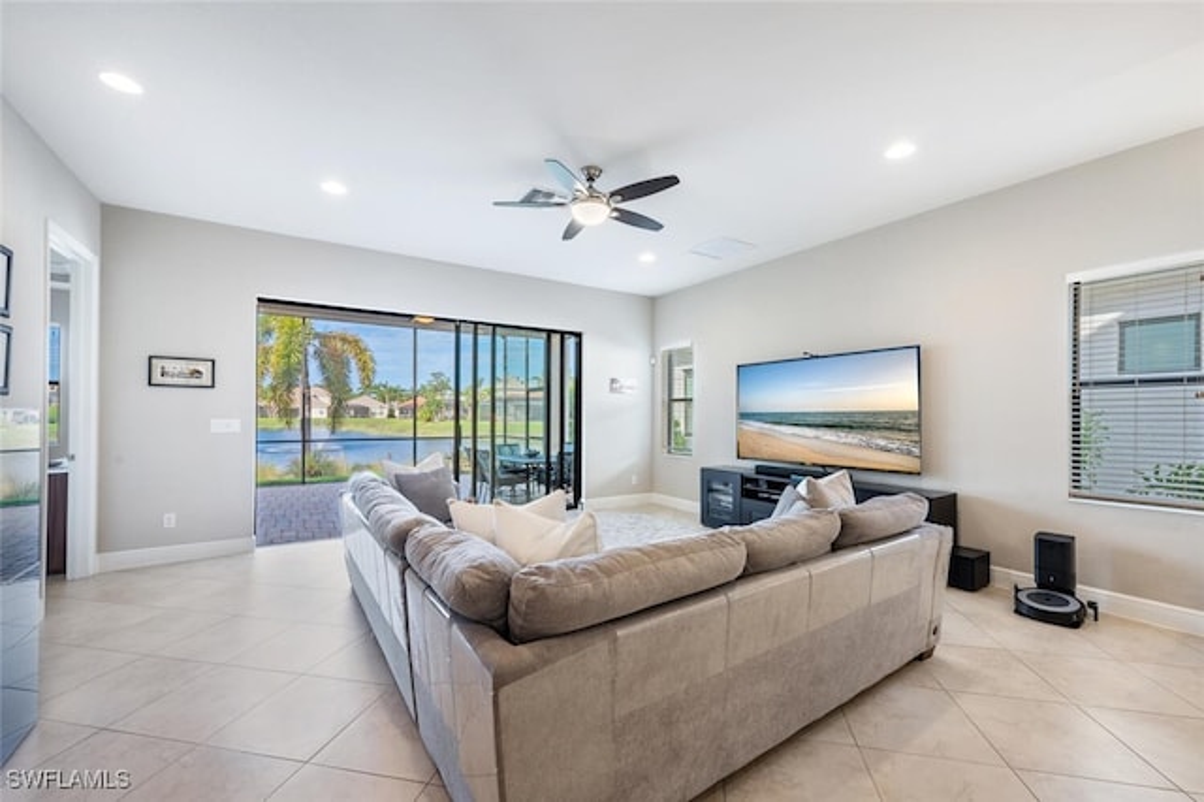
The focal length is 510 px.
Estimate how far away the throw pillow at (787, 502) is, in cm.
280.5
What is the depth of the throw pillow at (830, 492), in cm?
273.4
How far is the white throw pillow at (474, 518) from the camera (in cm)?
204.7
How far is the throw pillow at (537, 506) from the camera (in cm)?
216.8
